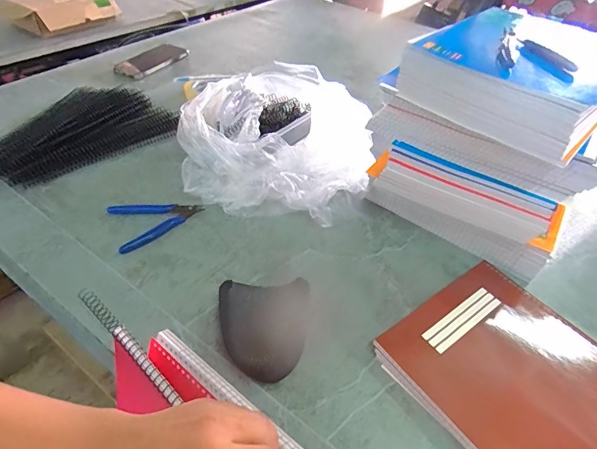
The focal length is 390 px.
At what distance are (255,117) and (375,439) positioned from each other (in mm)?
475

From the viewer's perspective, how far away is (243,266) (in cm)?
50.2

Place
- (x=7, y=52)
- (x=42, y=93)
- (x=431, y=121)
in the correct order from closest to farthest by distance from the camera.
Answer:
(x=431, y=121) → (x=42, y=93) → (x=7, y=52)

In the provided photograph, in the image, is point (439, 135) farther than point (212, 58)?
No

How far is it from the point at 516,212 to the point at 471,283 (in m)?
0.10

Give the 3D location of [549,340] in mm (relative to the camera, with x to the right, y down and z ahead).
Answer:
(271, 125, 425)

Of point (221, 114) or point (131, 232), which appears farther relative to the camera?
point (221, 114)

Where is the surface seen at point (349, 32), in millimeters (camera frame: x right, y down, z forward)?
(152, -577, 1183)

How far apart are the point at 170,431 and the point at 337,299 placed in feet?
0.86

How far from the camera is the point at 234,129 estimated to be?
2.018 feet

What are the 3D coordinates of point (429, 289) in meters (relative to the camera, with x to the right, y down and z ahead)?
(0.161, 0.080, 0.485)

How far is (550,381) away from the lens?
0.39 meters

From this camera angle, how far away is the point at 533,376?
15.62 inches

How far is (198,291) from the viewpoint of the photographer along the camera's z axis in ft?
1.54

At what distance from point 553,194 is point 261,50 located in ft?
2.71

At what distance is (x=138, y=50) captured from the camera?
94.1cm

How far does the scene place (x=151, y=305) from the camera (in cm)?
45.3

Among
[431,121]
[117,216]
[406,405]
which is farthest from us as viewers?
[117,216]

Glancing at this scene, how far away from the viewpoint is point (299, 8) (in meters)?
1.32

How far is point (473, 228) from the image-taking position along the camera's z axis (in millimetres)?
513

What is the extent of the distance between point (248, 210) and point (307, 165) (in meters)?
0.12

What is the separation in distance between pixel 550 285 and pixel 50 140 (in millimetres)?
756

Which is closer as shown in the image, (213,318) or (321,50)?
(213,318)
